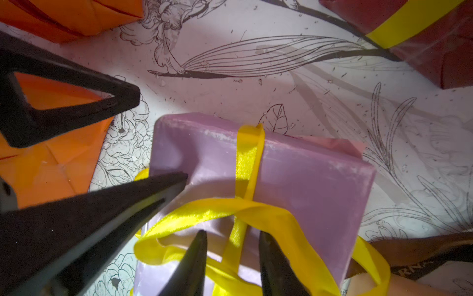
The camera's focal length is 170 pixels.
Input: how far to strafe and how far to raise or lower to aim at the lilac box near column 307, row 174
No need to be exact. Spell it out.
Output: right by four centimetres, up by three centimetres
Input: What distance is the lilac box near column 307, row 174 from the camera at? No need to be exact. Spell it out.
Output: nine centimetres
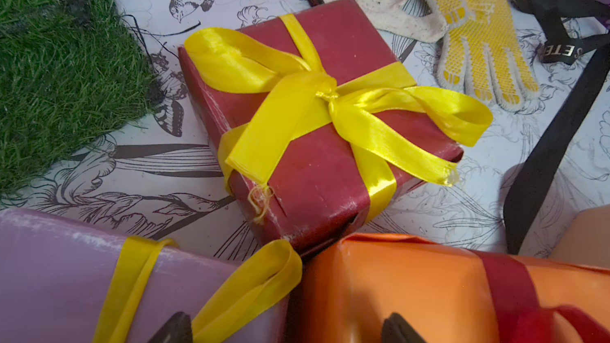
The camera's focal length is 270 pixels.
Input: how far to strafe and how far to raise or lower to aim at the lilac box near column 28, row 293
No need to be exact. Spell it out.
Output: left by ten centimetres, up by zero centimetres
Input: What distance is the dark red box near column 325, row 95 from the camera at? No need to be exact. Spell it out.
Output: sixteen centimetres
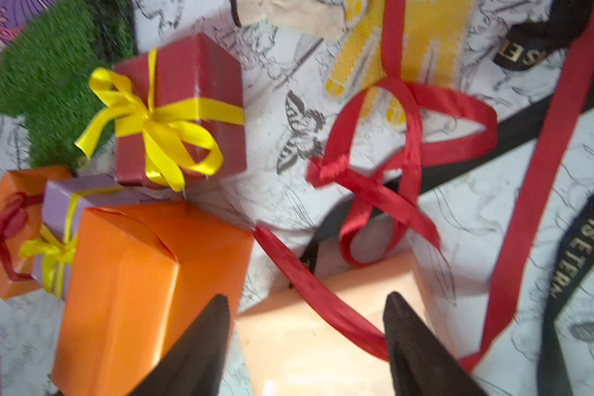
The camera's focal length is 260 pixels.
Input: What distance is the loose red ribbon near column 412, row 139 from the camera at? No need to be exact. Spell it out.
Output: twenty-four centimetres
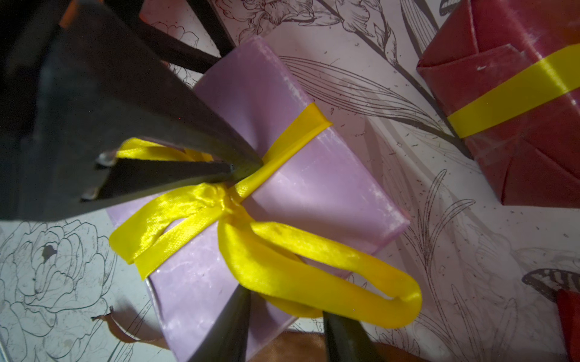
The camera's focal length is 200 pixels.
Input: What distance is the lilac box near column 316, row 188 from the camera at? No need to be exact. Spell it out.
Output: ten centimetres
